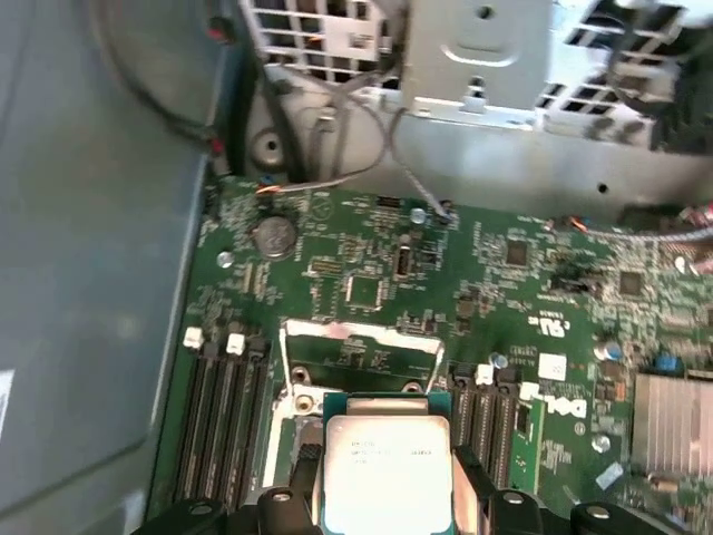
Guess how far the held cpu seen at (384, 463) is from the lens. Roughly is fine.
About 15 centimetres.
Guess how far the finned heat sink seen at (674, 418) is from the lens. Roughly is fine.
About 20 centimetres.
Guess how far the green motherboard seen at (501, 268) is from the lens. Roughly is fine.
About 22 centimetres.
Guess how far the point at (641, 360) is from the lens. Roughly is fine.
About 21 centimetres.
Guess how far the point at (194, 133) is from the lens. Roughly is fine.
About 18 centimetres.
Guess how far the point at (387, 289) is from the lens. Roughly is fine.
About 22 centimetres.
